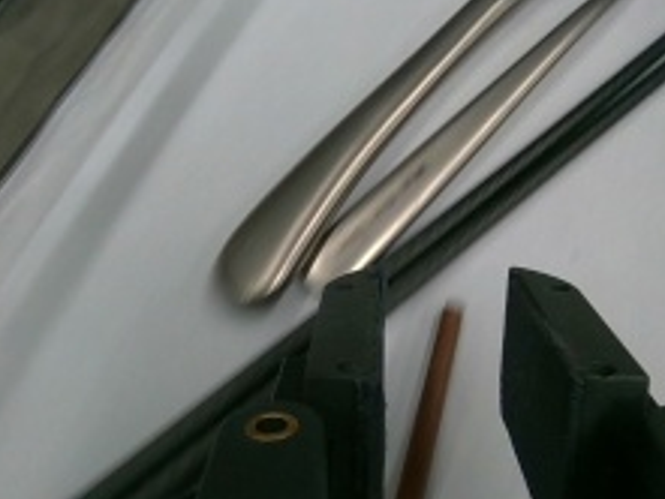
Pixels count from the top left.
how far away is the surface at (458, 464) from the camera in this shot
Answer:
Roughly 12.5 cm
Has the thin reddish-brown wooden chopstick @ (422, 443) got more than 8 cm of space between it and the camera?
Answer:
Yes
I need to know which is nearer the camera, the surface at (145, 434) or the polished steel fork @ (473, 133).
Answer:
The surface at (145, 434)
